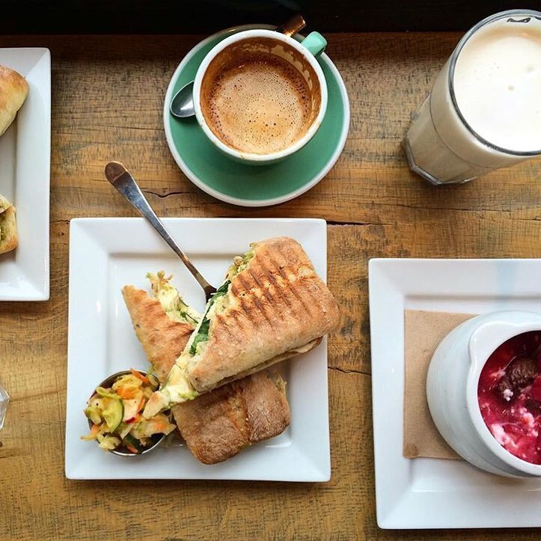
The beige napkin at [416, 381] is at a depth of 77.6 centimetres.
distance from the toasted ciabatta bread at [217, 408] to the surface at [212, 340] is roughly 5.9 centimetres
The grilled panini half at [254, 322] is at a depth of 72.8 centimetres.
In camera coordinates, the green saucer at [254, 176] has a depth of 78.1 centimetres.
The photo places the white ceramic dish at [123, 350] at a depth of 78.0 centimetres.
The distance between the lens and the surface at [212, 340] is 72.0 centimetres.
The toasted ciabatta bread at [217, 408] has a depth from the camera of 74.0 centimetres.
